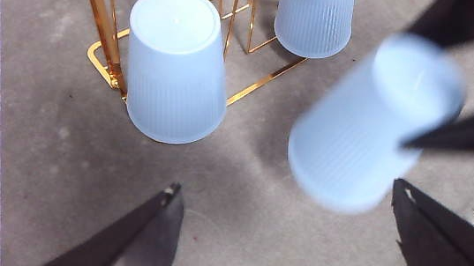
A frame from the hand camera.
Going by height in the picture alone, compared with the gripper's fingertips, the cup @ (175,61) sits higher.
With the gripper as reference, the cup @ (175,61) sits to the left.
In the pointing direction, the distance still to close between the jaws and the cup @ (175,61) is 14.6 cm.
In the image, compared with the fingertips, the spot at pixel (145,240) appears lower.
